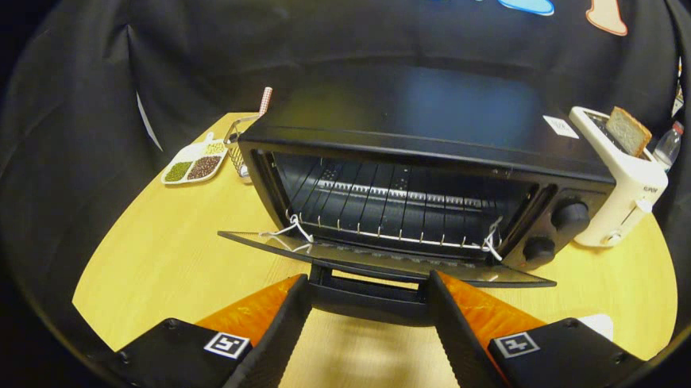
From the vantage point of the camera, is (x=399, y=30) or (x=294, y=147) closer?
(x=294, y=147)

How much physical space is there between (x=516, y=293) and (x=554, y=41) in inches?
23.30

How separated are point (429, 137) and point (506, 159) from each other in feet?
0.186

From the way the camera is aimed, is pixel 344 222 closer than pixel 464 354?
No

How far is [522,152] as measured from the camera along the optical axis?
147mm

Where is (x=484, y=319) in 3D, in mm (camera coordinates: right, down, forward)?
(57, 64, 84)

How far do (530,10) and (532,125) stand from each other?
44.3 centimetres

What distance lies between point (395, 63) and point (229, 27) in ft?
1.329

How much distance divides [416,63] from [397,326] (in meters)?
0.527

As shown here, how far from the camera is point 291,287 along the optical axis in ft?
0.425

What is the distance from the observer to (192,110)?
591mm

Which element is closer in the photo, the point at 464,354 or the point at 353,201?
the point at 464,354

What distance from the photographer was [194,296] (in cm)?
25.6

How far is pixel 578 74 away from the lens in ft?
1.123

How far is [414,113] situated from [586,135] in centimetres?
29.3

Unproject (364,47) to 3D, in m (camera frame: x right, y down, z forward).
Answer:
(0.031, -0.343, 0.441)

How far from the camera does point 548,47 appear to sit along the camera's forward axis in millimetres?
329

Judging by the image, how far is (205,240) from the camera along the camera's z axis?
0.340m

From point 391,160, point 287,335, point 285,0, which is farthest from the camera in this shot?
point 285,0

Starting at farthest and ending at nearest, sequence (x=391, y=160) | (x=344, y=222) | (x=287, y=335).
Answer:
(x=344, y=222)
(x=391, y=160)
(x=287, y=335)

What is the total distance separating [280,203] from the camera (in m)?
0.254

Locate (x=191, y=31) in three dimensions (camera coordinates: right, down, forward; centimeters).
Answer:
(-41.6, -45.2, 42.0)

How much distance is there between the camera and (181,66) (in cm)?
49.0
